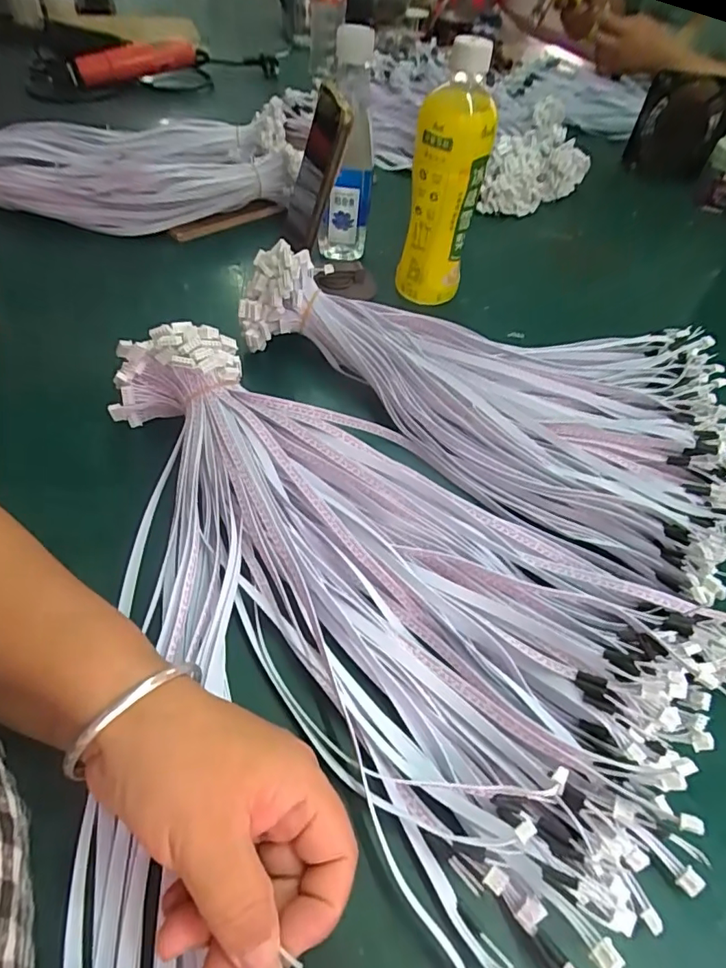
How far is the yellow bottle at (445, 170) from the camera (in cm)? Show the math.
Edge pixels: (472, 34), (427, 305)
Real size ≈ 25.0 cm
Apparent size = sqrt((472 - 427)^2 + (305 - 34)^2) = 275 px
Focal length ≈ 520 px
Depth = focal length * real size / apparent size = 520 * 25.0 / 275 = 47.3 cm
